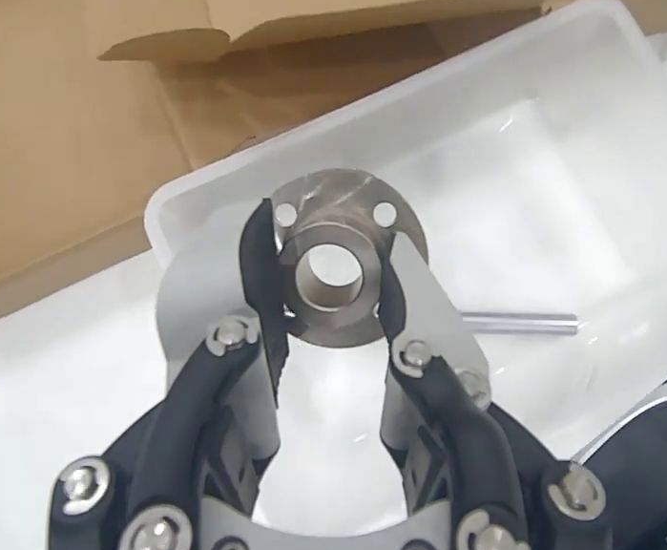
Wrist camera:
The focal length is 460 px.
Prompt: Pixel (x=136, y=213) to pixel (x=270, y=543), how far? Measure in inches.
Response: Estimated: 9.2 inches.

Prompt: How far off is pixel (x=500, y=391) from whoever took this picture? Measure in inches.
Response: I'd say 13.2 inches.

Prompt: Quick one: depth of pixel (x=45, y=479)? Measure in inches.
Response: Looks like 12.9 inches.

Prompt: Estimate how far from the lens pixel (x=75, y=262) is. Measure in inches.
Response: 11.3 inches or so.

